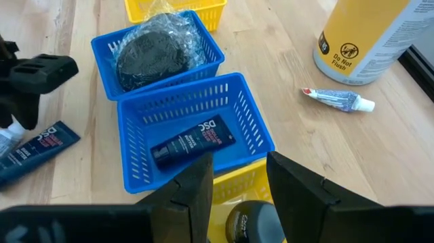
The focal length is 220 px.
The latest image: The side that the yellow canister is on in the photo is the right.
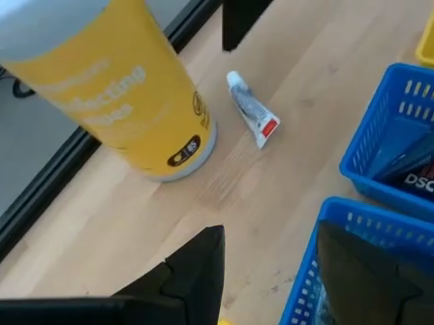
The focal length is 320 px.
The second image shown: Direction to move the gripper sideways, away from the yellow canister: right.
